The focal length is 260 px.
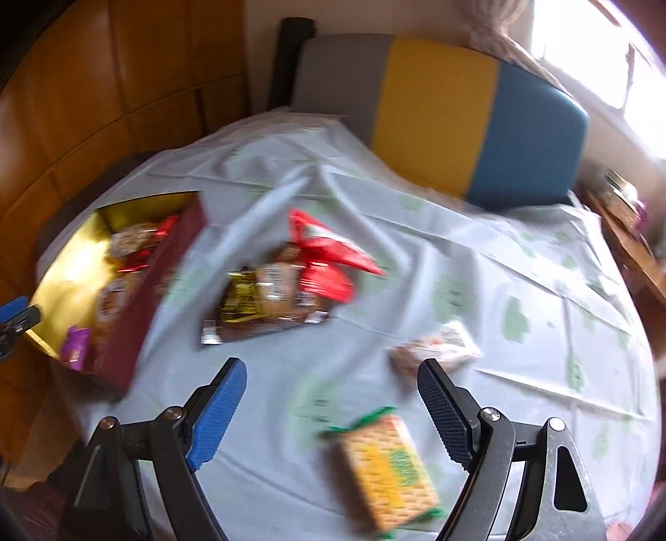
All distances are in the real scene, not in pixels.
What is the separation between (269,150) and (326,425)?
0.520 metres

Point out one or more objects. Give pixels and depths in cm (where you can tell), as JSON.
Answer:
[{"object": "small clear packet", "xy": [441, 346]}, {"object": "box", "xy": [137, 300], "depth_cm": 20.0}, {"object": "yellow-green cracker packet", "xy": [389, 466], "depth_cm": 15.1}, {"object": "pale tablecloth", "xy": [500, 271], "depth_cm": 29.7}]

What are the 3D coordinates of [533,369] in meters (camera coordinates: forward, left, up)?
(0.213, -0.229, -0.089)

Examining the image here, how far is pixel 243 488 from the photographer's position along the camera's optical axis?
0.147 metres

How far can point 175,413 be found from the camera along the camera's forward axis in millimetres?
66

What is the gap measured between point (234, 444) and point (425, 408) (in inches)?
6.46

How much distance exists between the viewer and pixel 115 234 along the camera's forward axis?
0.286 meters

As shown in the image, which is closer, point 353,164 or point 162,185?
point 162,185

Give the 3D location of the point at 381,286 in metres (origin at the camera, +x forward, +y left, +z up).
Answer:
(0.275, -0.055, 0.005)

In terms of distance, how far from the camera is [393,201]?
1.228ft

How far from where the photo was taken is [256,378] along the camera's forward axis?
0.207 m

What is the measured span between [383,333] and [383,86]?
862mm

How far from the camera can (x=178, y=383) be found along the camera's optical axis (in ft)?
0.637

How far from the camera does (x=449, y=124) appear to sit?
2.101 feet

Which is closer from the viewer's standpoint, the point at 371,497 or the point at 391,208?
the point at 371,497

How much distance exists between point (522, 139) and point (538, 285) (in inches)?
24.56

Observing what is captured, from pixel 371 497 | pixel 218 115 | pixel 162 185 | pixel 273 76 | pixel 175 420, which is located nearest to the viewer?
pixel 175 420

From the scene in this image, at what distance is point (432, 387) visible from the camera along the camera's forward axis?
0.092 metres
